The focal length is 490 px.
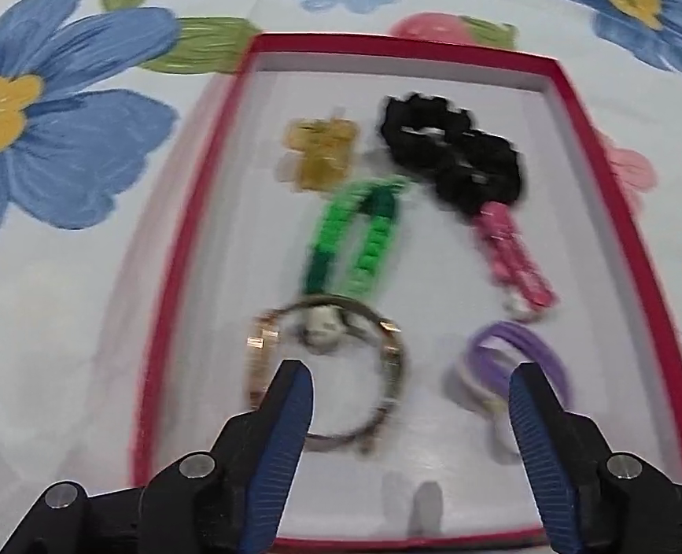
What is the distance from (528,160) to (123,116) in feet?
0.81

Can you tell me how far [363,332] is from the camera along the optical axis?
205 mm

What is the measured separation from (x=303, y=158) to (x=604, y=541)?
21.8cm

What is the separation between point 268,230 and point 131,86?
0.470 feet

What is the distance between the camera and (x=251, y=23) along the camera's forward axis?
325 mm

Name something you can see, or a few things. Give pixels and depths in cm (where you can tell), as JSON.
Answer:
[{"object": "green band", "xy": [355, 241]}, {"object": "metal bangle", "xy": [331, 378]}, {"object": "purple band", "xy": [512, 363]}, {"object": "pink clip", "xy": [512, 256], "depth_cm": 21.8}, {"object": "red-rimmed white tray", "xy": [622, 237], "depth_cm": 21.7}, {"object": "black scrunchie", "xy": [453, 150], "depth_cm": 26.0}]

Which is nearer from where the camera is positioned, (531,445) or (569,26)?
(531,445)

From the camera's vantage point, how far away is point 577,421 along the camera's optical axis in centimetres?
8.7

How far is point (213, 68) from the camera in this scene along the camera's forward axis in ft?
0.95

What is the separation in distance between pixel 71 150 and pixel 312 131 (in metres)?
0.14

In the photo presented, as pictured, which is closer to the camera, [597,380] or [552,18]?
[597,380]

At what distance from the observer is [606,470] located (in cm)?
7.1

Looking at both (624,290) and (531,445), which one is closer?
(531,445)

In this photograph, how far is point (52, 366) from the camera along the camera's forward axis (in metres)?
0.18

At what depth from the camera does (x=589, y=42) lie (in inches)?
13.36

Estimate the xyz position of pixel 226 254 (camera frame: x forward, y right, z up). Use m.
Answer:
(0.225, -0.054, 0.010)

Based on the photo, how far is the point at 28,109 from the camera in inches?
10.06

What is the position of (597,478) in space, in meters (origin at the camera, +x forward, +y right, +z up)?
(0.071, 0.043, -0.036)
